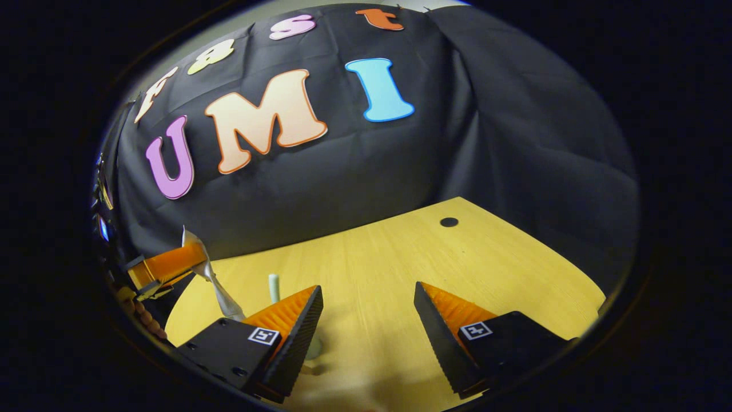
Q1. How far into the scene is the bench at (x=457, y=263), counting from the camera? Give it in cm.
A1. Approx. 31.0 cm.

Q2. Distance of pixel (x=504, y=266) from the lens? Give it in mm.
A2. Approx. 255 mm.

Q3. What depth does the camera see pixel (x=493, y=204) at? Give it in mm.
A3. Approx. 592 mm.

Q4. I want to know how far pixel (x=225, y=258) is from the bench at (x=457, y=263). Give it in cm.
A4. Approx. 76.6 cm.

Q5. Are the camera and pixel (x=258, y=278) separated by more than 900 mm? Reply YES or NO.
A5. NO.

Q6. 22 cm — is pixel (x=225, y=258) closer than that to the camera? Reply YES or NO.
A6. NO.

